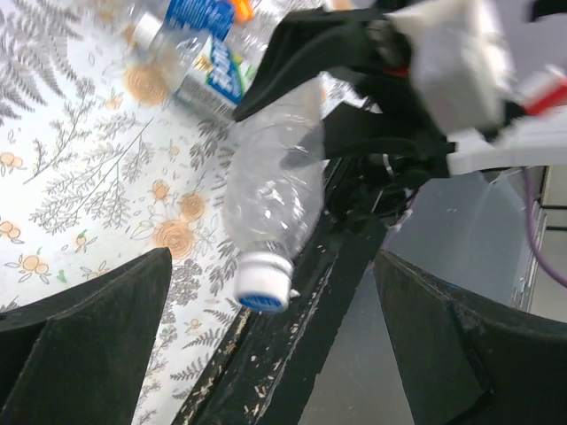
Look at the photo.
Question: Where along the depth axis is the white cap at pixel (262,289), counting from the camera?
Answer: 0.177 metres

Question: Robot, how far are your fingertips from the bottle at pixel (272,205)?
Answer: 0.053 metres

